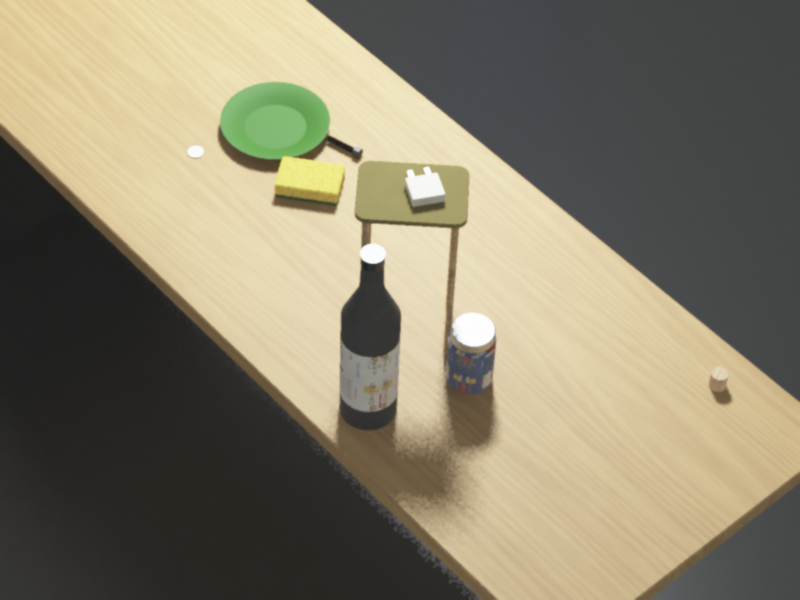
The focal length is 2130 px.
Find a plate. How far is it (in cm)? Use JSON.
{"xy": [275, 120], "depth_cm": 312.3}
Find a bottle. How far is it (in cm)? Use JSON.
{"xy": [369, 348], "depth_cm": 263.5}
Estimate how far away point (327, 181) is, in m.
3.014
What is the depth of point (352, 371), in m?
2.679
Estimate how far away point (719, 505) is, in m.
2.701
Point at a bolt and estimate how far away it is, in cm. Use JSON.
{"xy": [349, 148], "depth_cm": 308.0}
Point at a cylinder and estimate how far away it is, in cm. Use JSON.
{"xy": [718, 379], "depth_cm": 280.3}
